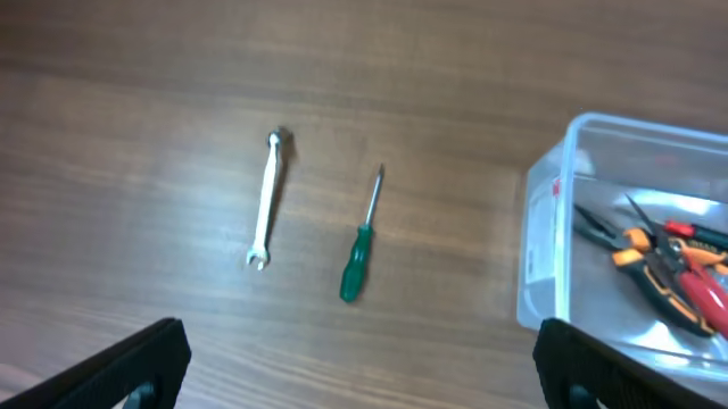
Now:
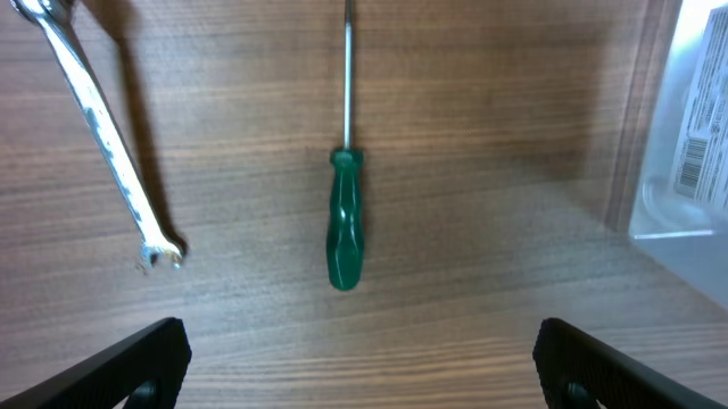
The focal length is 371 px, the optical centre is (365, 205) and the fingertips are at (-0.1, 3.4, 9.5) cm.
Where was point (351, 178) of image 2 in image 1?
[365, 238]
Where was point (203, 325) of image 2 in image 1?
[254, 309]
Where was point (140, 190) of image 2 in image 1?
[264, 222]
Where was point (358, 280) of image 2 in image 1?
[356, 297]
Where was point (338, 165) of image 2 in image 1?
[360, 230]
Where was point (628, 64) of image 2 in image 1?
[508, 223]
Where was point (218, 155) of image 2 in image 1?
[305, 216]
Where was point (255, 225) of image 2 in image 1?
[309, 256]
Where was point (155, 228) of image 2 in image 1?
[262, 241]
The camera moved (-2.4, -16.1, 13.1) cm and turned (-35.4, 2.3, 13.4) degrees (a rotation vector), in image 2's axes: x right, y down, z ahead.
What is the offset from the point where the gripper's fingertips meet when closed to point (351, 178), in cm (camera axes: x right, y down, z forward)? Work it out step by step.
Match in image 1: (365, 238)
Lens distortion: small
With the camera's turn undone = (365, 238) rotated by (35.4, -2.3, -13.4) degrees = (327, -9)
Disparity in y = -9 - 178 = -187 px
Pixels from centre = -9 - 205 = -214 px
Depth = (focal length * move down - pixels from centre * move ahead) / disparity = (371 * (-16.1) - (-214) * 13.1) / (-187) = (-5973.1 - (-2803.4)) / (-187) = -3169.7 / (-187) = 17.0 cm
Right of the camera = (x - centre x) * depth / focal length = (351 - 365) * 17.0 / 371 = -0.6 cm
Down from the camera = (y - centre y) * depth / focal length = (178 - 205) * 17.0 / 371 = -1.2 cm
Offset = (right, down, depth) - fingertips = (-0.6, -1.2, 17.0) - (-0.1, 3.4, 9.5) = (-0.5, -4.6, 7.5) cm
If I closed now, would that point be between the fingertips? no
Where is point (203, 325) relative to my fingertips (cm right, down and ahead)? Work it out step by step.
Match in image 1: (254, 309)
Lens distortion: small
With the camera's turn undone = (254, 309) rotated by (35.4, -2.3, -13.4) degrees = (237, 100)
Disparity in y = 100 - 325 = -225 px
Pixels from centre = 100 - 205 = -105 px
Depth = (focal length * move down - pixels from centre * move ahead) / disparity = (371 * (-16.1) - (-105) * 13.1) / (-225) = (-5973.1 - (-1375.5)) / (-225) = -4597.6 / (-225) = 20.4 cm
Right of the camera = (x - centre x) * depth / focal length = (203 - 365) * 20.4 / 371 = -8.9 cm
Down from the camera = (y - centre y) * depth / focal length = (325 - 205) * 20.4 / 371 = 6.6 cm
Offset = (right, down, depth) - fingertips = (-8.9, 6.6, 20.4) - (-0.1, 3.4, 9.5) = (-8.8, 3.2, 10.9) cm
If I closed now, would that point be between the fingertips? no
